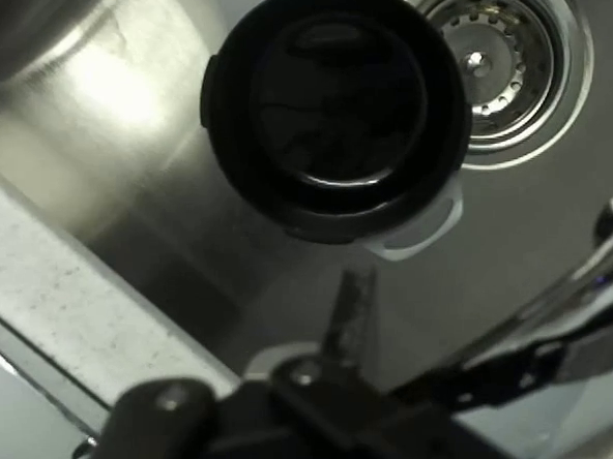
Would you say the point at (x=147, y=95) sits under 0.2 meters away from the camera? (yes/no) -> no
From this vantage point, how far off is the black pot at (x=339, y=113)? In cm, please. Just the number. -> 34.0
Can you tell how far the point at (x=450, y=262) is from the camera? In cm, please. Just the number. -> 42.3
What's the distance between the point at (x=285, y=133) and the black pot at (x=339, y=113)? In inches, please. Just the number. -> 1.0
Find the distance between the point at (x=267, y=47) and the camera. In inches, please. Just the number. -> 13.0
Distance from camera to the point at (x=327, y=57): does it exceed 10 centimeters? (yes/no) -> yes
